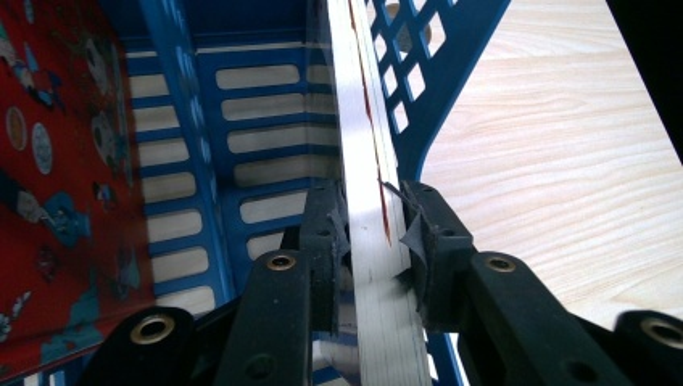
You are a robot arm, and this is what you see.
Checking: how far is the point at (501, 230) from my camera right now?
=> 0.27 m
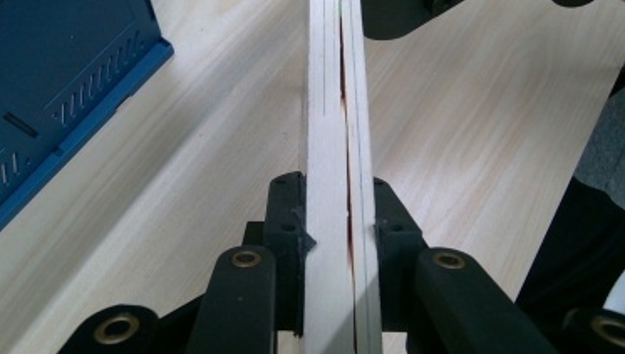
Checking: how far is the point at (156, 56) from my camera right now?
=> 0.20 m
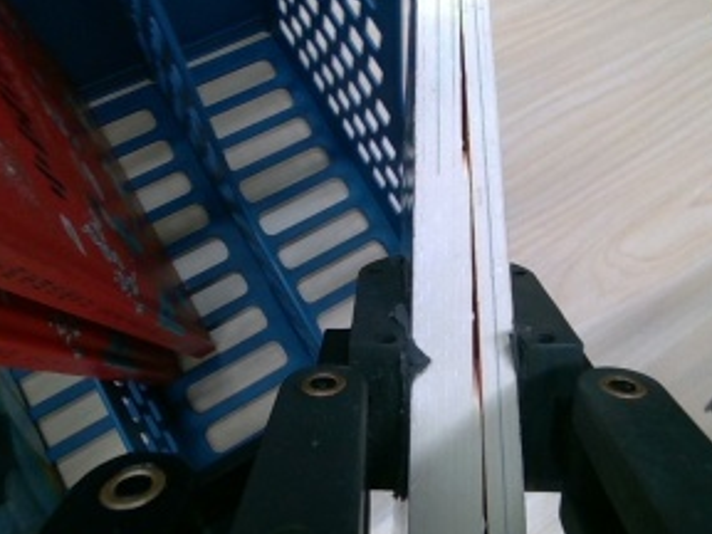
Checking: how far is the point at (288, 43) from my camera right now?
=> 0.34 m
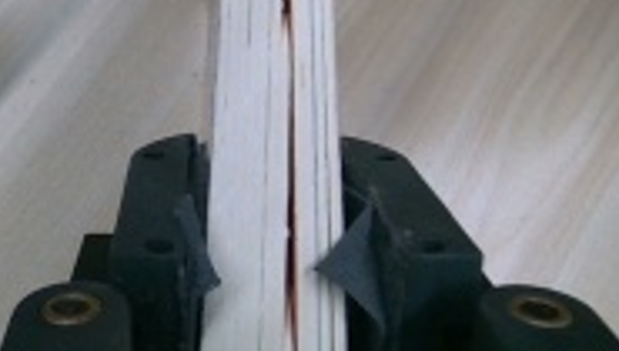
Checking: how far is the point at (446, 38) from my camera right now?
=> 0.24 m
